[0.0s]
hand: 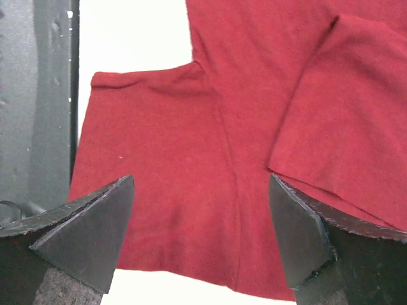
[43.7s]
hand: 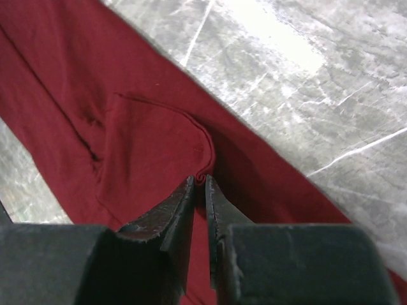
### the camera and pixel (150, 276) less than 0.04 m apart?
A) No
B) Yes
A

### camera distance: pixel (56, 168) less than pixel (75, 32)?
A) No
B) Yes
A

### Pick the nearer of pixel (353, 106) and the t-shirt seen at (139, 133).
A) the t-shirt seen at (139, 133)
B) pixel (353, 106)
B

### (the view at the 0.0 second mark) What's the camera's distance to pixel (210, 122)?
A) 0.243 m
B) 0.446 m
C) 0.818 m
A

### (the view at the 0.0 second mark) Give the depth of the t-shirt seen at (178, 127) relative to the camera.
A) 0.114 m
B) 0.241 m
B

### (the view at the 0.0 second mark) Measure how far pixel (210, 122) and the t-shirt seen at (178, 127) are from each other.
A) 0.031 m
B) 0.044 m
A

